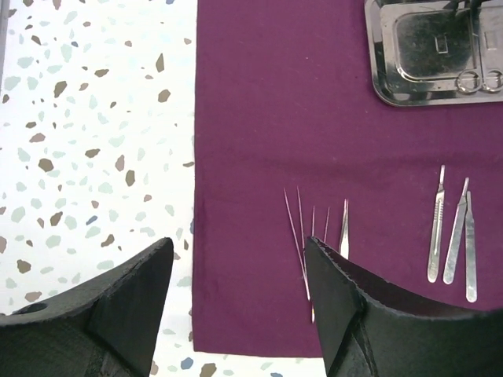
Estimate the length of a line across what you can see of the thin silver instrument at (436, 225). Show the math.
True size ≈ 13.5 cm
Opposite edges: (432, 282), (441, 166)
Size in pixels = √((441 − 432)² + (282 − 166)²) = 116 px
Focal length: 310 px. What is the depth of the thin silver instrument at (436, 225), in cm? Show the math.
Distance = focal length × true size ÷ size in pixels = 310 × 13.5 ÷ 116 = 36.1 cm
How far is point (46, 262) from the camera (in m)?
0.370
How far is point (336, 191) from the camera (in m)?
0.361
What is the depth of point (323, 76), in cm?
38.0
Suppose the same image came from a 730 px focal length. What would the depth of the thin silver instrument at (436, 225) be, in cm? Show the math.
Distance = focal length × true size ÷ size in pixels = 730 × 13.5 ÷ 116 = 85.0 cm
